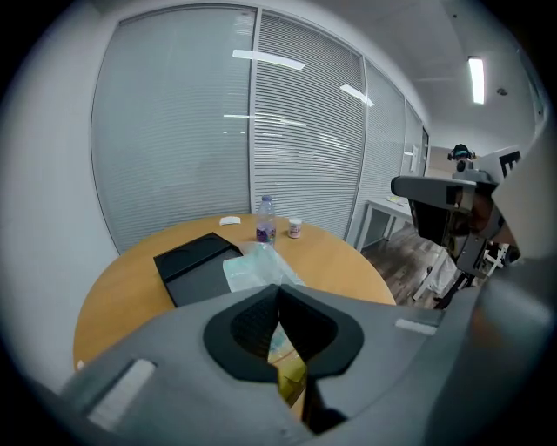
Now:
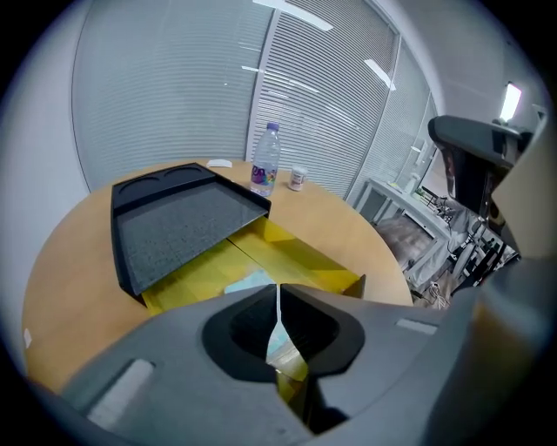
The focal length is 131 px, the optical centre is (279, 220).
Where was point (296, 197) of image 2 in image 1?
[296, 244]
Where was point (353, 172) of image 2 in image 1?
[352, 195]
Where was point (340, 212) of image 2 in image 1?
[335, 251]
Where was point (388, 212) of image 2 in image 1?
[396, 226]
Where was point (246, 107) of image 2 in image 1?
[244, 167]
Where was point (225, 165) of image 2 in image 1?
[235, 222]
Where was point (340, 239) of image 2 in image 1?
[332, 277]
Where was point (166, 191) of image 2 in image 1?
[198, 262]
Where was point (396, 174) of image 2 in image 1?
hidden
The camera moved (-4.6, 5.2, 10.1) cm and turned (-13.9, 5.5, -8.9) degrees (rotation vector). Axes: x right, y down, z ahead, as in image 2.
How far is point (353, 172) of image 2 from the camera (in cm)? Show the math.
Same point in image 1: (352, 195)
Lens distortion: too large to triangulate
Depth by eye ≈ 118.9 cm
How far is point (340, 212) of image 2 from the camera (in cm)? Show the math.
Same point in image 1: (335, 251)
Lens distortion: small
Corrected for the turn = (335, 251) rotated by (13.9, -5.5, 8.9) degrees = (316, 225)
Shift in x = 316 - 340 = -24 px
Pixels from centre = 316 - 279 = 37 px
Depth = (focal length * move right - pixels from centre * move ahead) / shift = (131 * (-4.6) - 37 * 10.1) / (-24) = (-602.6 - 373.7) / (-24) = -976.3 / (-24) = 40.7 cm
